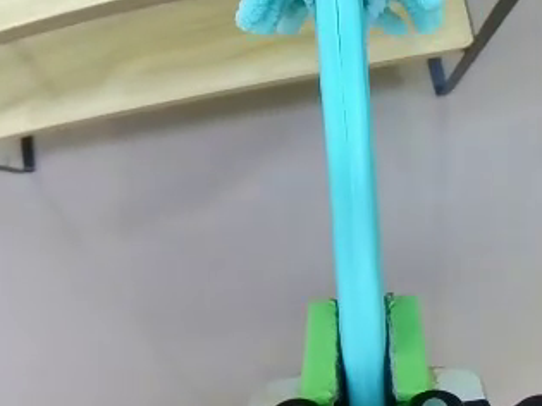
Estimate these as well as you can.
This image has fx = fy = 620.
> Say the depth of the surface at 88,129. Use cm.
Approximately 58.1 centimetres.
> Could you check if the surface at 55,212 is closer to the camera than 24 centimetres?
No.
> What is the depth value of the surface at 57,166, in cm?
Around 58.4 centimetres.
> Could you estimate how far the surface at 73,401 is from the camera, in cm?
57.8 centimetres from the camera.
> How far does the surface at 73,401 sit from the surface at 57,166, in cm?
My estimate is 23.1 centimetres.
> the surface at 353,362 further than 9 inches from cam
No.
